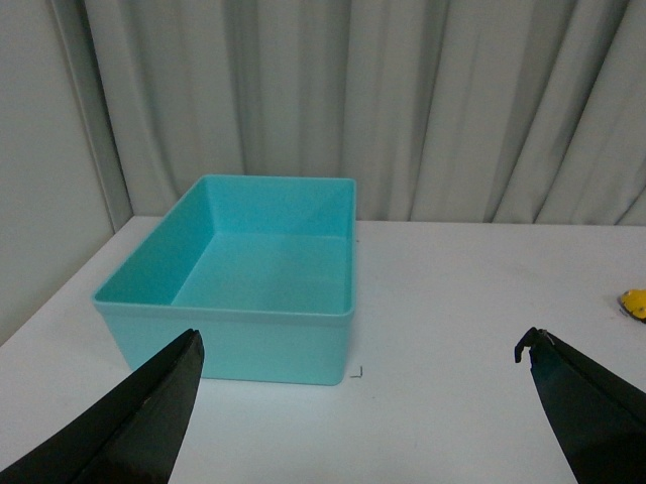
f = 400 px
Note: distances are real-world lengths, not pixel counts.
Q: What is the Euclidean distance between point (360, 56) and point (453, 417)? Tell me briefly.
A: It's about 46.4 centimeters.
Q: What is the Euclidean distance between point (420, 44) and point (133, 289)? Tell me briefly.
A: It's about 47.6 centimeters.
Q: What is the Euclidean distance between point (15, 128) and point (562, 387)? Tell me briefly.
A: It's about 57.8 centimeters.
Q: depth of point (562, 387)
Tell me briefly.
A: It's roughly 8.7 centimeters from the lens.
